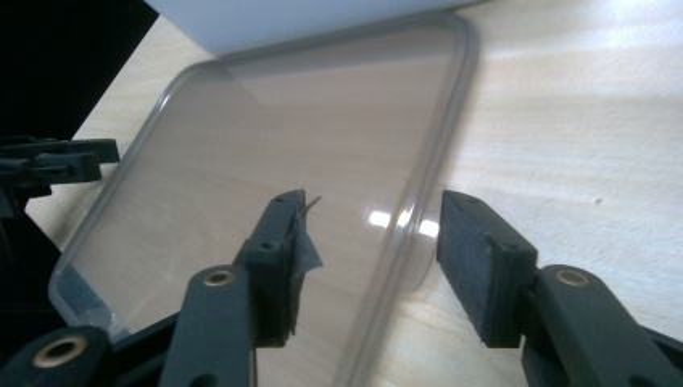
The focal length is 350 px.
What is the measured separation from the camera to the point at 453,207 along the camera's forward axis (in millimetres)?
92

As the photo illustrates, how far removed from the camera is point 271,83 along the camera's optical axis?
0.253m

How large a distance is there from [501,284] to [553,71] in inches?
4.27

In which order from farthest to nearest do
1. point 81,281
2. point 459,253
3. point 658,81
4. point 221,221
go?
point 81,281 > point 221,221 > point 658,81 > point 459,253

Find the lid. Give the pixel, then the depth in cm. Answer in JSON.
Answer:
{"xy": [266, 176], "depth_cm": 20.8}

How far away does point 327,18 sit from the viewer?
9.08 inches

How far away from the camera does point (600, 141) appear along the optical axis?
0.388ft

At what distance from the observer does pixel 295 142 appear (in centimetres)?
20.7

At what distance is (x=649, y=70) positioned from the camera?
0.393ft

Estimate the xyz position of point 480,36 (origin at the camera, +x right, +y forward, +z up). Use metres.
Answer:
(0.067, 0.167, 0.075)

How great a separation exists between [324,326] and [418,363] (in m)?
0.042

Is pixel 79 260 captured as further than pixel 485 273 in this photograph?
Yes

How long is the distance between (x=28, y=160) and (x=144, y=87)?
16.5 cm

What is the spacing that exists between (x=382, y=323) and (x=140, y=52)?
52.4cm

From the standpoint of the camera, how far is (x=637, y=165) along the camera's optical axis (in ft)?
0.359

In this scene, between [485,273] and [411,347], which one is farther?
[411,347]

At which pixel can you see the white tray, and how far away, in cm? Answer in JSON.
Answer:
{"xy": [290, 20], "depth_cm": 24.8}

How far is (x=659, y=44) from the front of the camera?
0.122 m

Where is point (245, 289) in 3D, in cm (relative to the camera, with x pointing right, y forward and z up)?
(-1.7, 6.3, -1.7)
